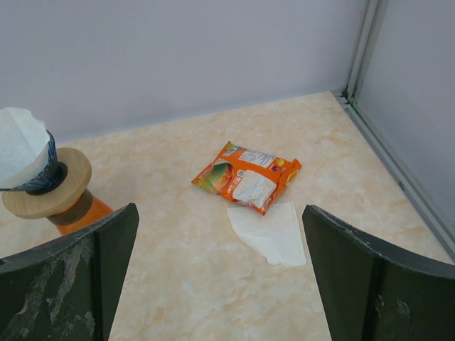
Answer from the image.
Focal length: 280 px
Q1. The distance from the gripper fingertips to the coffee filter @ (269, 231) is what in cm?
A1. 31.9

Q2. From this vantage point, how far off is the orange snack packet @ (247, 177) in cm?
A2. 49.0

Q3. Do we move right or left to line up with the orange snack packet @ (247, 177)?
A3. right

